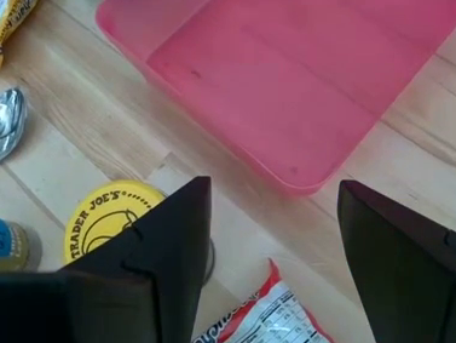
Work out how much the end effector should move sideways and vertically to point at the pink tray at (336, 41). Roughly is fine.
6 cm to the right and 1 cm up
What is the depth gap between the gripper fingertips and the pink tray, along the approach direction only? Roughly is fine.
22 cm
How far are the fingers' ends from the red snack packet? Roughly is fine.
13 cm
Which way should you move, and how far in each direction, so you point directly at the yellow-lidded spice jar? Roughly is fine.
6 cm to the left and 4 cm down
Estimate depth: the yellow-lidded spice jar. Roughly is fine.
16 cm
